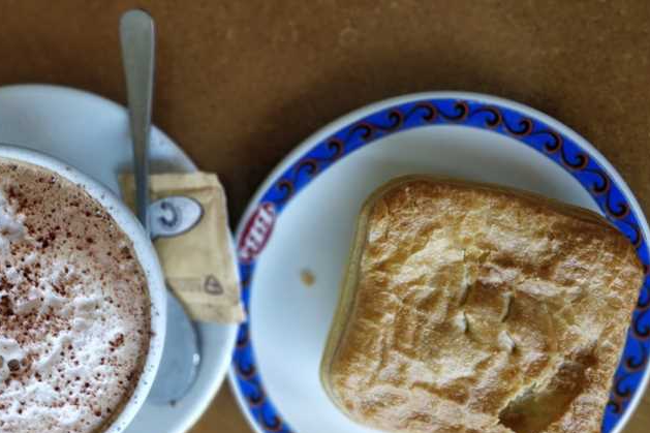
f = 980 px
Estimate the distance between the camera and the golden pastry crust at pixel 482,321. I need it in inches. Answer in a sentence. Looking through the camera, the golden pastry crust at pixel 482,321 is about 13.8 inches away.
Estimate the distance between the camera and the metal spoon at pixel 142,124. I need it in inches. Answer in a sentence. Looking through the camera, the metal spoon at pixel 142,124 is about 14.2 inches away.
Estimate the distance between the camera and the white saucer at pixel 99,159. I need it in inches. Answer in a sentence. Looking through the camera, the white saucer at pixel 99,159 is about 14.4 inches away.
Estimate the distance between the camera and the point at 588,194. I need it in inches. Answer in a sentence. Looking through the camera, the point at 588,194 is about 14.5 inches away.
Estimate the distance between the camera and the point at 198,273. I need it in inches. Answer in a sentence. Looking through the camera, the point at 198,273 is about 14.6 inches away.
Estimate the distance between the camera and the point at 100,47. I need it in inches. Answer in a sentence. Looking through the camera, the point at 100,47 is about 15.5 inches away.
What distance is the point at 426,415 from the camera at? I need it in inches. Answer in a sentence. The photo places the point at 426,415 at a depth of 14.3 inches.
